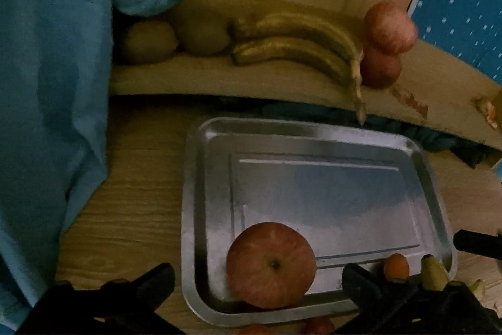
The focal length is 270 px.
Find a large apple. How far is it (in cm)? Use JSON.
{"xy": [271, 262], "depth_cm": 17.2}
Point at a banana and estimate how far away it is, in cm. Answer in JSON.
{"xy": [434, 274], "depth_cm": 20.3}
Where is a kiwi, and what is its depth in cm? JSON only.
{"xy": [149, 42], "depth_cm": 21.9}
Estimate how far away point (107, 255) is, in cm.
20.3
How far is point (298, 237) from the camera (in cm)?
18.4
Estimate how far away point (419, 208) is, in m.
0.28
